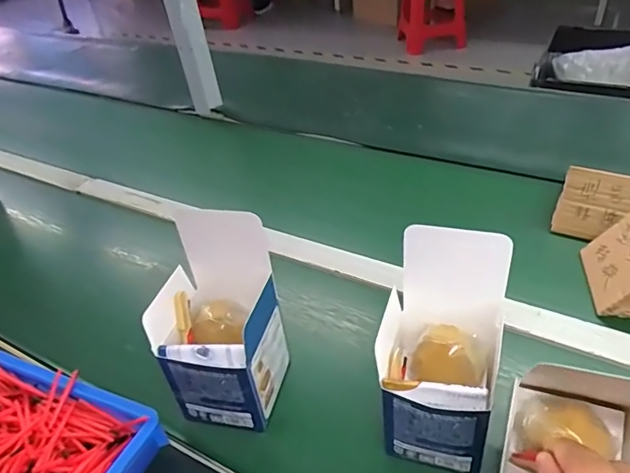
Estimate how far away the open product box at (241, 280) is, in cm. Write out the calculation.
Edge pixels: (193, 209), (236, 427)
True size ≈ 19.3 cm
Size in the image = √((236 - 193)² + (427 - 209)²) = 222 px
Focal length ≈ 490 px
Distance from the camera = focal length × true size / size in the image = 490 × 19.3 / 222 = 42.6 cm
